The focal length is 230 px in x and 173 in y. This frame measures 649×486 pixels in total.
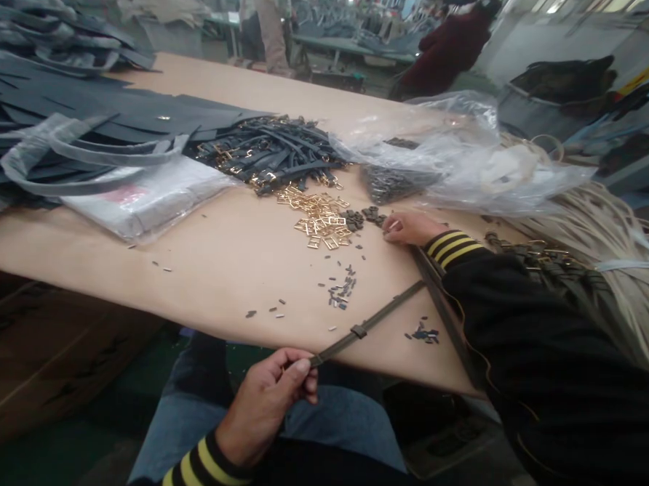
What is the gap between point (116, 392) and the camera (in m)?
0.722

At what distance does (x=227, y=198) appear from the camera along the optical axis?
41.4 cm

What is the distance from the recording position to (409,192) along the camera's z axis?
50.0 cm

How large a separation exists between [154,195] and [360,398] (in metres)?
0.473

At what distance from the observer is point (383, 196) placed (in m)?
0.468

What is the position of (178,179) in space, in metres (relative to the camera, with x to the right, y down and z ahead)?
(-0.240, -0.140, 0.368)

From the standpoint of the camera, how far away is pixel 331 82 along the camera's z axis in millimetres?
1786

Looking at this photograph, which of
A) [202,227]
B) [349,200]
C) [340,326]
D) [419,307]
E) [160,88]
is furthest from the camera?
[160,88]

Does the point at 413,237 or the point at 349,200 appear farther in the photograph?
the point at 349,200

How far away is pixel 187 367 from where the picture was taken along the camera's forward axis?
1.643 ft

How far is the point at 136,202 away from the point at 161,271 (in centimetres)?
13.9

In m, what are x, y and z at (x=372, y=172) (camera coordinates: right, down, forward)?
(0.096, -0.191, 0.468)

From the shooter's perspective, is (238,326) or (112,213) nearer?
(238,326)

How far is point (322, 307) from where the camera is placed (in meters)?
0.308

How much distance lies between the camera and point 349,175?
1.736ft

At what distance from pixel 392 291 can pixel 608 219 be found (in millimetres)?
410

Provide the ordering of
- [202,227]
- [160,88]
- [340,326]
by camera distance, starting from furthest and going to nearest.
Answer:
[160,88]
[202,227]
[340,326]

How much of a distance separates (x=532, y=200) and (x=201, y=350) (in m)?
0.796

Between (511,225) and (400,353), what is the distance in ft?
1.406

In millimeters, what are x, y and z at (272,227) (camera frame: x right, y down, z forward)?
(-88, -36, 390)

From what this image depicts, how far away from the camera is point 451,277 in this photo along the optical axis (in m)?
0.279

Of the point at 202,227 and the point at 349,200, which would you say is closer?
the point at 202,227

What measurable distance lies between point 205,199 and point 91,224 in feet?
0.546
